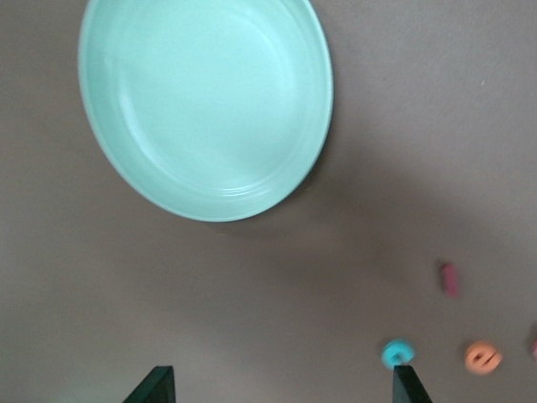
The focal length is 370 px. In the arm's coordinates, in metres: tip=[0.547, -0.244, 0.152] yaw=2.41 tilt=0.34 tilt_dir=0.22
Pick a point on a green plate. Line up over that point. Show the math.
Green plate: pixel (206, 93)
Where the gripper would land: (334, 239)
Gap right in the image ≈ -0.101 m
Gap up in the image ≈ 0.117 m
Image right, in the arm's axes = (cos(yaw), sin(yaw)) = (cos(2.41), sin(2.41)) = (-0.744, 0.668)
Image up, in the arm's axes = (-sin(yaw), cos(yaw)) = (-0.668, -0.744)
Move = gap right × image right + gap up × image up = -0.101 × (-0.744, 0.668) + 0.117 × (-0.668, -0.744) = (-0.003, -0.155) m
Target = tip + move = (0.547, -0.244) + (-0.003, -0.155) = (0.544, -0.399) m
Length of the move = √((-0.003)² + (-0.155)²) = 0.155 m
Lined up before moving (within 0.02 m)? 0.155 ≥ 0.02, so no
